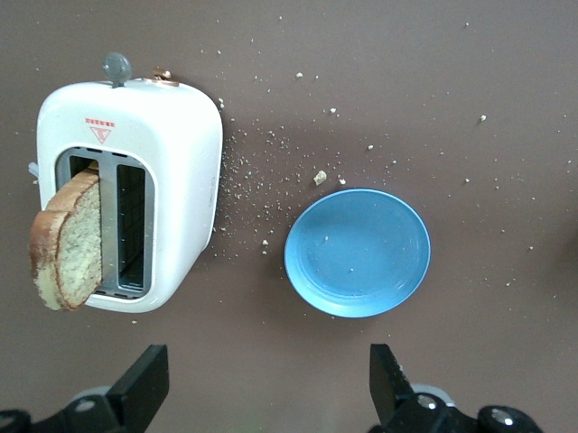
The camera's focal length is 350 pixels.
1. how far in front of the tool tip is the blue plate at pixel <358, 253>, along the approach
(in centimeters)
about 33.1 cm
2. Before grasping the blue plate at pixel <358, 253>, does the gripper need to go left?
no
